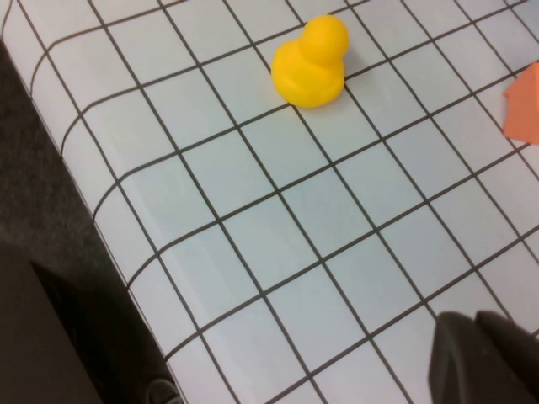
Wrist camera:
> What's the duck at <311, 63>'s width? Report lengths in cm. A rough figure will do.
Somewhere near 4 cm.
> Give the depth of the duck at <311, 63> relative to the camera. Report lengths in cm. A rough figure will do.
Looks like 31 cm.
